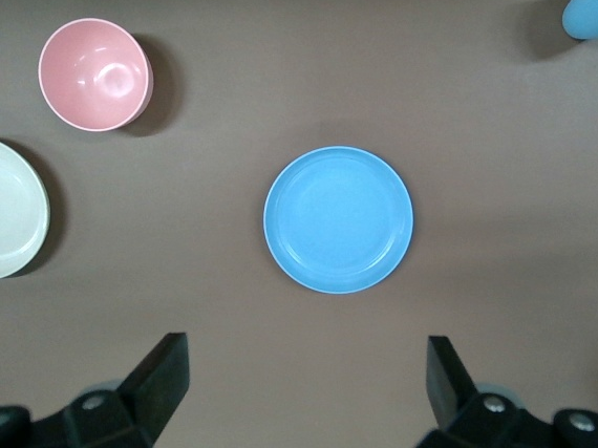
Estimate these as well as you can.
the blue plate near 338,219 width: 201 millimetres
